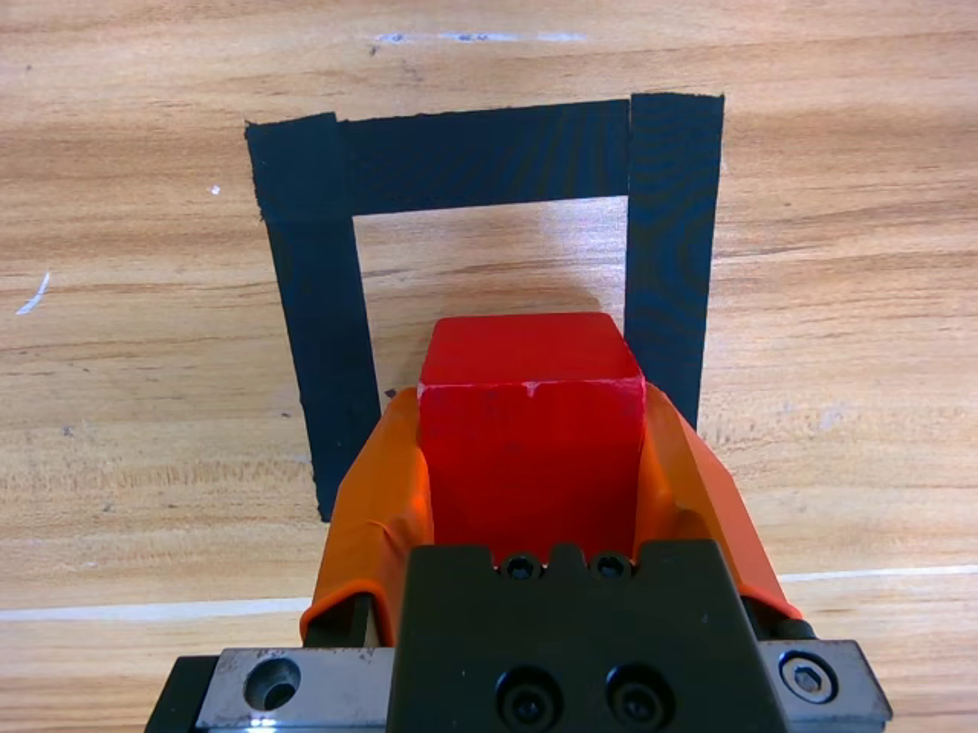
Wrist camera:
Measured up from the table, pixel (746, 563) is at 6.9 cm.
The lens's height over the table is 13.9 cm.
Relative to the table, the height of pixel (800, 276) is 0.0 cm.
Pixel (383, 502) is 5.5 cm above the table.
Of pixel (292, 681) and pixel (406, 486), pixel (406, 486) is lower.
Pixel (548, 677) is 9.4 cm above the table.
